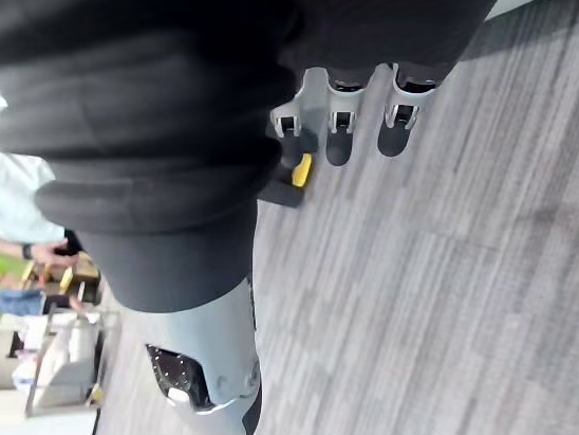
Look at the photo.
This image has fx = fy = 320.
Query: Which is more close to camera, the spot at pixel (x=293, y=310) or the spot at pixel (x=362, y=333)?
Result: spot at pixel (x=362, y=333)
Query: Say which is nearer to the lens: the spot at pixel (x=365, y=309) or the spot at pixel (x=446, y=230).
Result: spot at pixel (x=446, y=230)
Query: Depth comparison between the spot at pixel (x=290, y=264) and the spot at pixel (x=221, y=344): which is farther?
Result: spot at pixel (x=290, y=264)
Query: Now find how far the spot at pixel (x=221, y=344) is from the spot at pixel (x=446, y=230). [centimeters] Leave out the unit.
Result: 70.5
Query: What's the distance from my viewpoint to the spot at pixel (x=220, y=415) (centimeters)? Leave out the unit.
Result: 12.2
